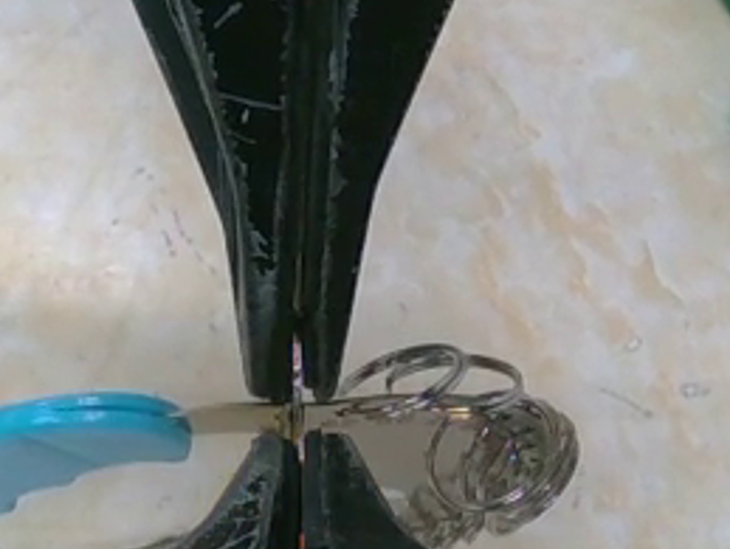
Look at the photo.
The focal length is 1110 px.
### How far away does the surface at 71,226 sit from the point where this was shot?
35.4 centimeters

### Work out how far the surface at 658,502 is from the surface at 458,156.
13.8 centimeters

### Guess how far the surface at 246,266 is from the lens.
15.5 centimeters

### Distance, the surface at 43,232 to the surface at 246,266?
21.5 centimeters

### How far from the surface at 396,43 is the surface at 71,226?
24.0 centimeters

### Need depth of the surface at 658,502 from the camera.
35.4 centimeters

